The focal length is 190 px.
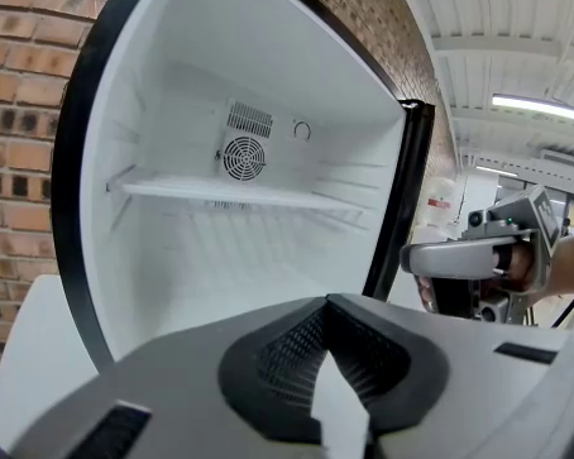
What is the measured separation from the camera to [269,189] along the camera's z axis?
390 mm

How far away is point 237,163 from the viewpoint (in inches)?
13.13

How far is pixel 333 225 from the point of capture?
1.324 ft

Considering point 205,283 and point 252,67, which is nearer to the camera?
point 252,67

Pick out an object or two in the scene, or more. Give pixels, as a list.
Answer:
- single shelf (223, 190)

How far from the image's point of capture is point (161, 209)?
29.3cm

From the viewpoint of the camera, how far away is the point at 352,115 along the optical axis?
306 mm

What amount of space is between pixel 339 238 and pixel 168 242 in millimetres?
323

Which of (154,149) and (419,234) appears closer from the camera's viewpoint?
(154,149)

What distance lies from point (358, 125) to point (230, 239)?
0.35 meters

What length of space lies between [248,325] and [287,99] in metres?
0.36

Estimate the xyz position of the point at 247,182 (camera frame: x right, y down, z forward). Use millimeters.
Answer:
(-77, -87, 356)

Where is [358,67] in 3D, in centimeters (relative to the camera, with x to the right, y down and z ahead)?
(7.8, -19.2, 16.6)

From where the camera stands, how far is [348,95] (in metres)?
0.24

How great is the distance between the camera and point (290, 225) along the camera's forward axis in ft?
1.54

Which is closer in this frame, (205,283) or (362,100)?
(362,100)

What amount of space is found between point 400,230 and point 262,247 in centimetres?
29.5

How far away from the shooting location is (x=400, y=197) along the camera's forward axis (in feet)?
1.00
